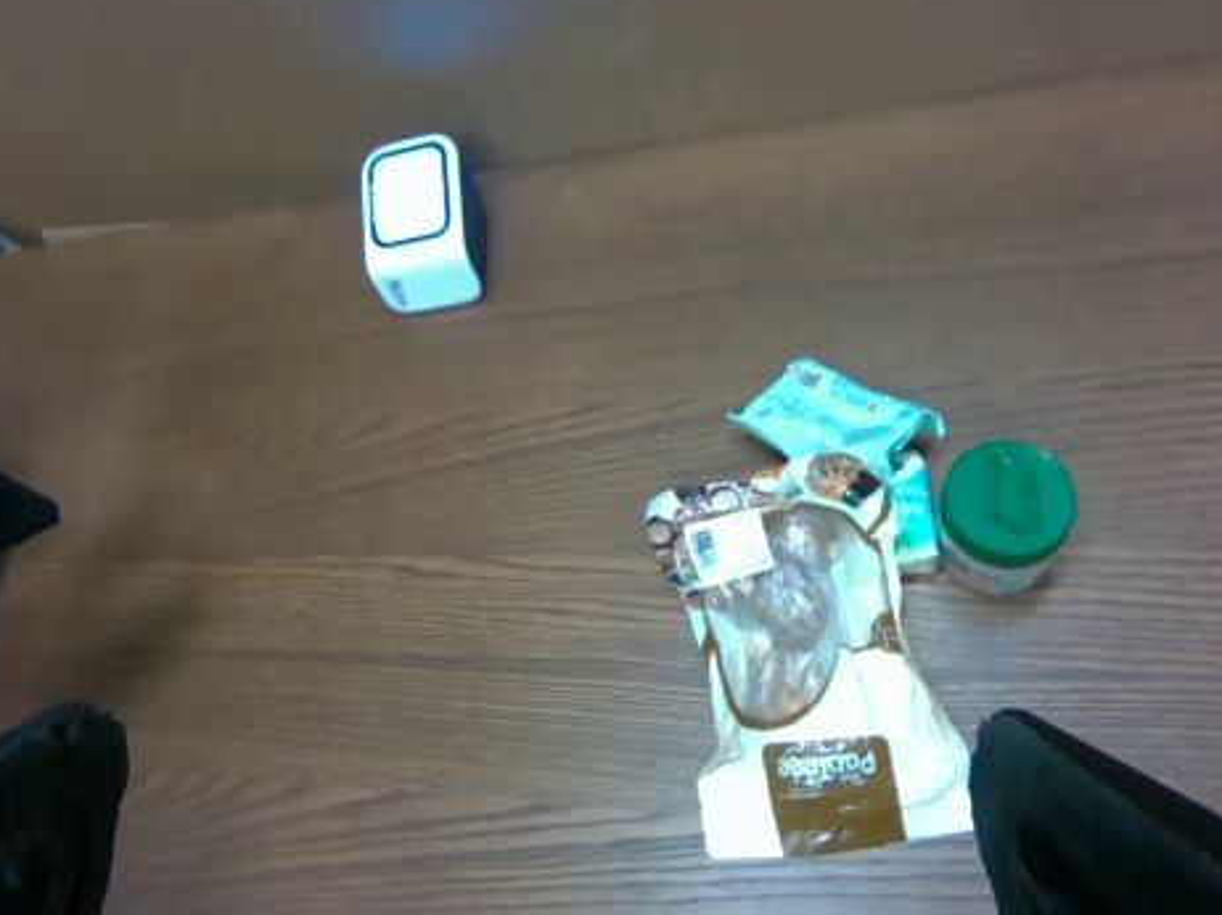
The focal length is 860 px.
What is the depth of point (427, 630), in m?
0.621
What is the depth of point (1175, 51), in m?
0.615
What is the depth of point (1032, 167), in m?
0.626
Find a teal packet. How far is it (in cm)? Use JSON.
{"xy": [815, 413], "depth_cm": 55.4}
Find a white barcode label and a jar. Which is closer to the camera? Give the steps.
White barcode label: pixel (726, 540), depth ≈ 52.2 cm
Jar: pixel (1009, 490), depth ≈ 45.4 cm
Compare the depths: 45.4 < 52.2
Closer: jar
